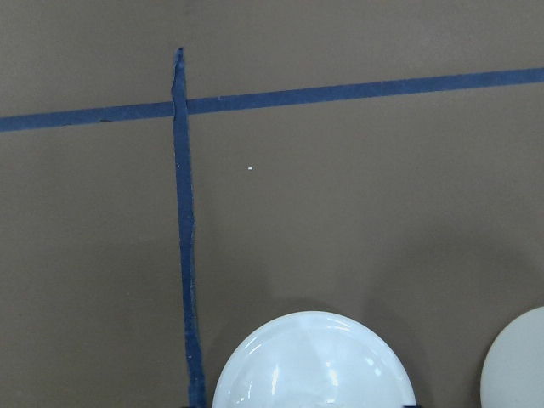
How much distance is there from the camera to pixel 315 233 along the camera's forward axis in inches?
9.38

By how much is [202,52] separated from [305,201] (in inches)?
4.60

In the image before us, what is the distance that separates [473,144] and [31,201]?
0.275m

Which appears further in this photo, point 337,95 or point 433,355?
point 337,95

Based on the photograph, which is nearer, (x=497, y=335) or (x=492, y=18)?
(x=497, y=335)

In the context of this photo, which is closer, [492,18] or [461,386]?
[461,386]

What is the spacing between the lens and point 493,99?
0.250 meters

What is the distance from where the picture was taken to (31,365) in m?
0.227

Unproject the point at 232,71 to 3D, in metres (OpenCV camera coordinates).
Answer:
(-0.025, -0.086, 0.253)

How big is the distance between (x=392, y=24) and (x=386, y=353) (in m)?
0.205

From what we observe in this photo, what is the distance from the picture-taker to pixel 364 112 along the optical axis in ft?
0.816

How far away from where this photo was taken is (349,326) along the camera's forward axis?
0.227 meters

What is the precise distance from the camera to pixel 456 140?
0.807ft

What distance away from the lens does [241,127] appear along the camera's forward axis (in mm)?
247

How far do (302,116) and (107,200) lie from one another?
0.131m

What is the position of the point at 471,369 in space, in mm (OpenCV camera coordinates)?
(115, 95, 229)

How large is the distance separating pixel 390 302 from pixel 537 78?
0.172 metres

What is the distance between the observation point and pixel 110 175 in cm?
24.3

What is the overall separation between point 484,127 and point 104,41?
248mm

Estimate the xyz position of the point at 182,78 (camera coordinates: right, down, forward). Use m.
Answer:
(-0.057, -0.081, 0.252)

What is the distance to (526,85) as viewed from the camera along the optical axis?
25.1cm
